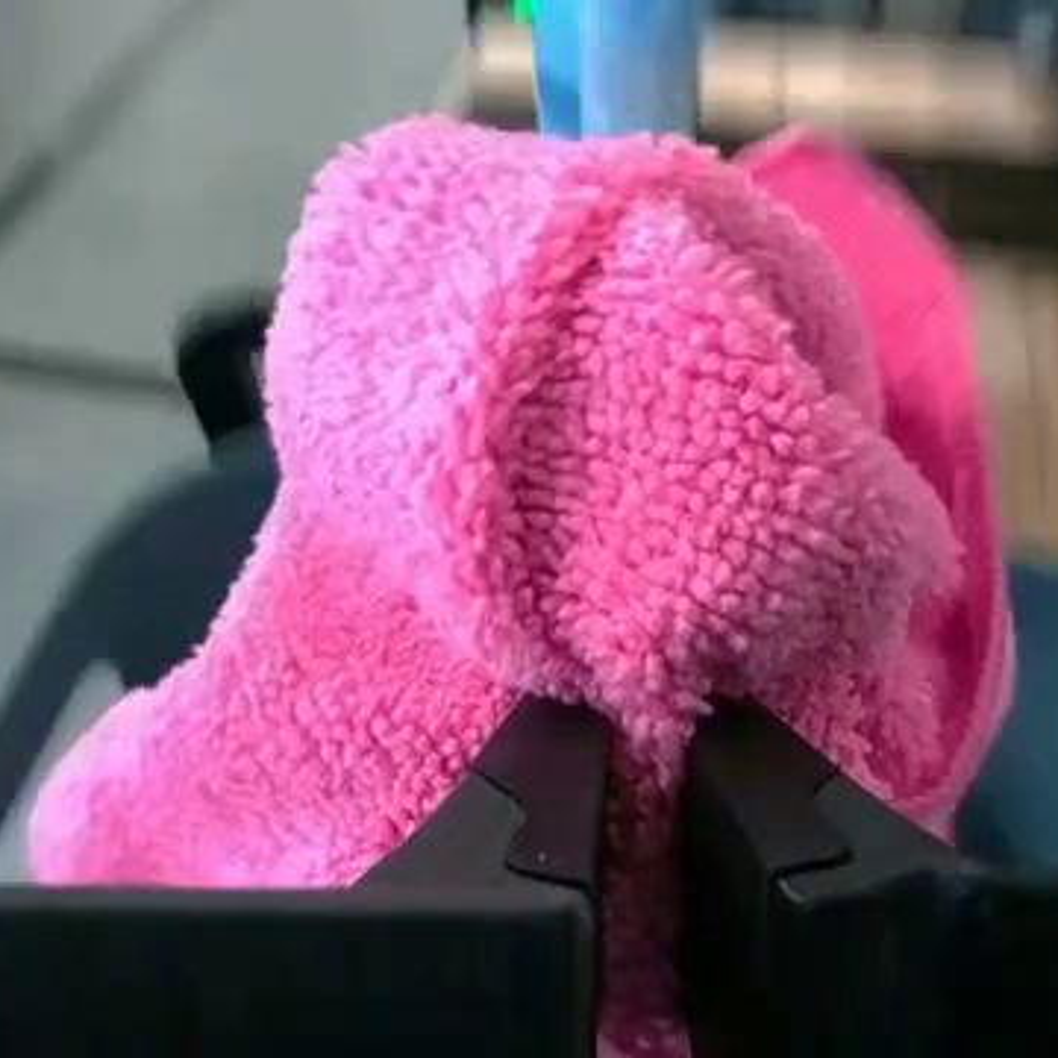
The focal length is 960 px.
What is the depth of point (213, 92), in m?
2.37
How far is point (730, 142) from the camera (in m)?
0.53
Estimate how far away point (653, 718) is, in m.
0.09
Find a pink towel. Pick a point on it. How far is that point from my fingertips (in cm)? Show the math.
Where the fingertips would meet: pixel (626, 703), depth ≈ 11.0 cm
Pink towel: pixel (633, 504), depth ≈ 8.7 cm
Forward = object depth - fingertip depth = 8.7 - 11.0 = -2.3 cm
Right of the fingertips ≈ -0.1 cm
Down from the fingertips ≈ -2.2 cm
Straight-line distance = √(forward² + right² + down²) = √((-2.3)² + (-0.1)² + (-2.2)²) = 3.2 cm
